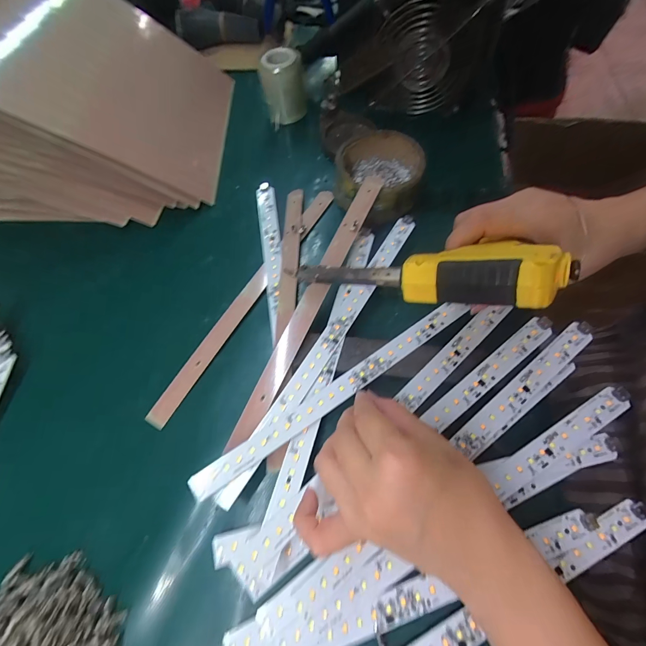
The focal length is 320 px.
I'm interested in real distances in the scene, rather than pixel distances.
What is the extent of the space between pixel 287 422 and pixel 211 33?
1.781 feet

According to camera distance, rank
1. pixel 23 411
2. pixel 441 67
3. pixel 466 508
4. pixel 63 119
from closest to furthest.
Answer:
pixel 466 508
pixel 23 411
pixel 441 67
pixel 63 119

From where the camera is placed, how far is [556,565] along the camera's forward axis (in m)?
0.207

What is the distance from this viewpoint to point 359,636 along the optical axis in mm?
202

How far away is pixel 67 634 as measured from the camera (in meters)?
0.202

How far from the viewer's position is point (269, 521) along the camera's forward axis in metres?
0.217

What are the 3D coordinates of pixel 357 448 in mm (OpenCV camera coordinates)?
(21, 74, 193)

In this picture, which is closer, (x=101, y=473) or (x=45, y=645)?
(x=45, y=645)

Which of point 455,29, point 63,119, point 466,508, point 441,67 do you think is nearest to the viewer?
point 466,508

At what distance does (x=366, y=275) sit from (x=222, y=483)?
0.572 ft

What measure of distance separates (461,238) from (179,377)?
25.3cm

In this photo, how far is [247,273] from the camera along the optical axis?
1.061 feet

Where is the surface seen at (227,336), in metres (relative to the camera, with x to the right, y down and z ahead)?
(-0.087, 0.013, 0.296)

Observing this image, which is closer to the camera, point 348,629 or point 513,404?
point 348,629

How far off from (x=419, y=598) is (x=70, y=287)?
1.286 feet

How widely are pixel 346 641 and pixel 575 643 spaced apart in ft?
0.407

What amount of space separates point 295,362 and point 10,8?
0.425m

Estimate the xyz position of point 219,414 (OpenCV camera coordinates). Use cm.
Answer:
(-8.6, 7.6, 27.0)

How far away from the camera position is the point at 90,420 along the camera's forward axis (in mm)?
265

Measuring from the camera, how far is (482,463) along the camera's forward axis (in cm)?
23.3

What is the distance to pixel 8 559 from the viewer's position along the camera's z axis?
0.229 metres

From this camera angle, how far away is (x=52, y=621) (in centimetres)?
20.3

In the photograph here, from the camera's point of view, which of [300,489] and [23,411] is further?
[23,411]
